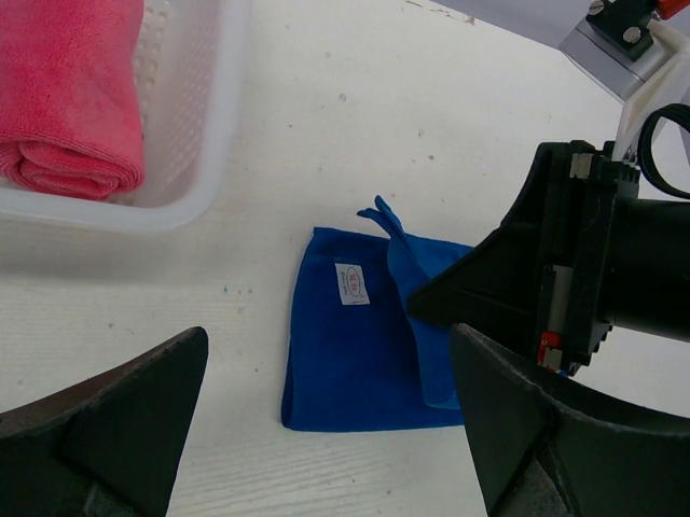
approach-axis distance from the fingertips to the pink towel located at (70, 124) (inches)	5
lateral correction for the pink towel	left
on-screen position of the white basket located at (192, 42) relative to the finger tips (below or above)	above
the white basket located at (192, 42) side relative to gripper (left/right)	left
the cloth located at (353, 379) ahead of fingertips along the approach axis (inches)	3
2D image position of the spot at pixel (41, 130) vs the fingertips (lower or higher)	higher
